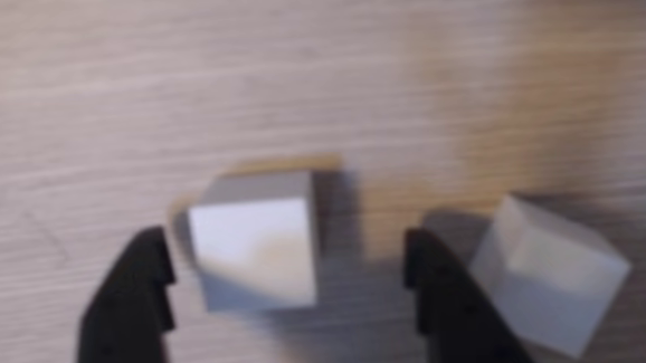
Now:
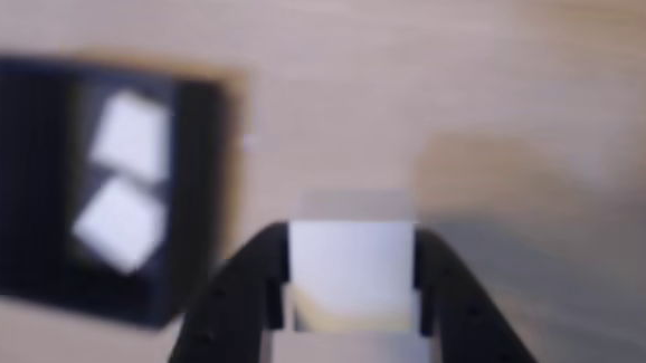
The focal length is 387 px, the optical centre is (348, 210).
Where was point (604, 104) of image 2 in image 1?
[177, 152]
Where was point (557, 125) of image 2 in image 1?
[118, 200]
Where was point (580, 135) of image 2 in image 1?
[158, 208]
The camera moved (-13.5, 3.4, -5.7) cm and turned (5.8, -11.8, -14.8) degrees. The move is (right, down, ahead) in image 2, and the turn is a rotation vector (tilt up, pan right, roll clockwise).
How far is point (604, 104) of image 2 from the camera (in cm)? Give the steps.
Same point in image 1: (177, 152)
Lens distortion: small
Without the rotation = (177, 152) rotated by (-5.8, 11.8, 14.8) degrees = (280, 165)
Shift in x = 280 - 604 = -324 px
Pixels from centre = 280 - 348 = -68 px
Depth = (focal length * move right - pixels from centre * move ahead) / shift = (387 * (-13.5) - (-68) * (-5.7)) / (-324) = (-5224.5 - 387.6) / (-324) = -5612.1 / (-324) = 17.3 cm
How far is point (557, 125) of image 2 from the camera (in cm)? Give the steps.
Same point in image 1: (118, 200)
Lens distortion: small
Without the rotation = (118, 200) rotated by (-5.8, 11.8, 14.8) degrees = (219, 195)
Shift in x = 219 - 557 = -338 px
Pixels from centre = 219 - 348 = -129 px
Depth = (focal length * move right - pixels from centre * move ahead) / shift = (387 * (-13.5) - (-129) * (-5.7)) / (-338) = (-5224.5 - 735.3) / (-338) = -5959.8 / (-338) = 17.6 cm
